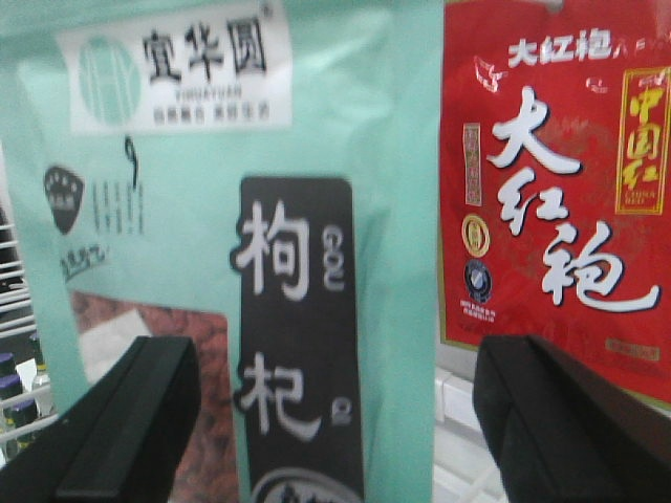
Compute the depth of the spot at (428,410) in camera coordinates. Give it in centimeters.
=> roughly 12.0 centimeters
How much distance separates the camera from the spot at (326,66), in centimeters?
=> roughly 10.6 centimeters
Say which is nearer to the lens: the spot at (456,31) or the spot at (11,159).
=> the spot at (11,159)
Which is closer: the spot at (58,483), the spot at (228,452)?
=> the spot at (58,483)
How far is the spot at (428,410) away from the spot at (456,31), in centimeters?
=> roughly 23.4 centimeters
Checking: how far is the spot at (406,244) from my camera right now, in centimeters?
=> roughly 10.9 centimeters
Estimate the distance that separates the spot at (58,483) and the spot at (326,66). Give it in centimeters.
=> roughly 8.6 centimeters
